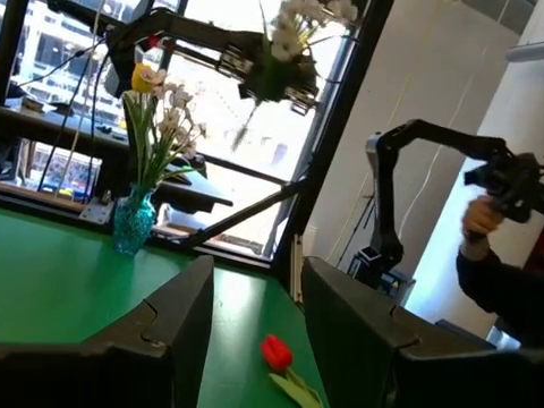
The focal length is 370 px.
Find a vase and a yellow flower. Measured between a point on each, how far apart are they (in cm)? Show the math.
Vase: pixel (134, 220), depth ≈ 71.8 cm
Yellow flower: pixel (149, 78), depth ≈ 67.8 cm
Gap across the image ≈ 26.6 cm
Depth gap = 71.8 − 67.8 = 4.0 cm
Straight-line distance = √(gap across the image² + depth gap²) = √(26.6² + 4.0²) = 26.9 cm
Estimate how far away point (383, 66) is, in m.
3.170
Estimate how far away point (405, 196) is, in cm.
347.2
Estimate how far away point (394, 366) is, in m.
0.061
